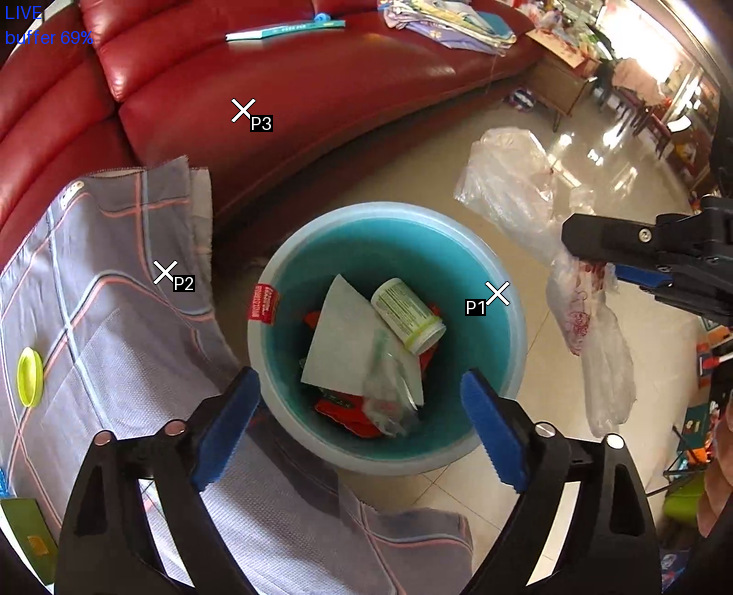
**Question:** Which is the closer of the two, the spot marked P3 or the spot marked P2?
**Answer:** the spot marked P2

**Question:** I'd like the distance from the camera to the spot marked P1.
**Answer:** ~9.5 in

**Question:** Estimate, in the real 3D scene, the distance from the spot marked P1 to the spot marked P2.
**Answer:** ~14.6 in

